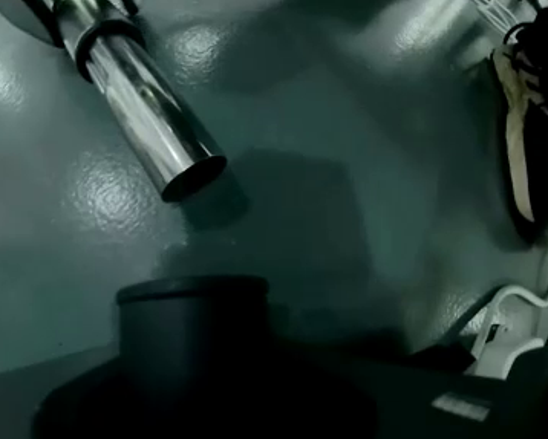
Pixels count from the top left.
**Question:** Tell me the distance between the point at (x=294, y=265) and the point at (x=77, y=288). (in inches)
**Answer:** 4.2 inches.

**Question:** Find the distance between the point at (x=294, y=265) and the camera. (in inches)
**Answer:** 4.4 inches.

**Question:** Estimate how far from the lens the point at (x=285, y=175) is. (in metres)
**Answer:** 0.121 metres.

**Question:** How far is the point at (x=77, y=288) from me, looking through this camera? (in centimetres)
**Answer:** 8.0 centimetres.

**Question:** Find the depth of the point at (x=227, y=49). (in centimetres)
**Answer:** 13.1 centimetres.

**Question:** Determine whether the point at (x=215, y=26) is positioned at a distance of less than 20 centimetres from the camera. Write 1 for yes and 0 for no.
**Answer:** 1

